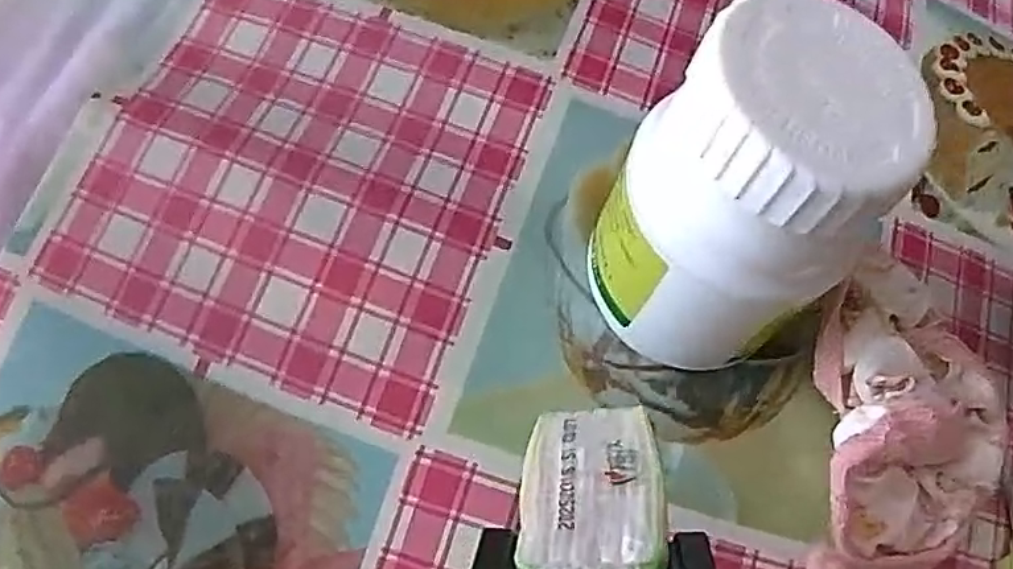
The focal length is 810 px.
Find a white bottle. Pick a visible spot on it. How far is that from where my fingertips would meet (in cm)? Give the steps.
Where the fingertips would meet: pixel (581, 550), depth ≈ 13.1 cm
White bottle: pixel (764, 176), depth ≈ 14.1 cm
Forward = object depth - fingertip depth = 14.1 - 13.1 = 1.0 cm
Right of the fingertips ≈ 3.3 cm
Down from the fingertips ≈ -6.4 cm
Straight-line distance = √(forward² + right² + down²) = √(1.0² + 3.3² + (-6.4)²) = 7.3 cm
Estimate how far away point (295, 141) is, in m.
0.22
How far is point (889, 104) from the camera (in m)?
0.14
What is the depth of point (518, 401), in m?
0.21
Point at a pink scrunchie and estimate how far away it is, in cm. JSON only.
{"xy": [917, 437], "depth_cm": 19.7}
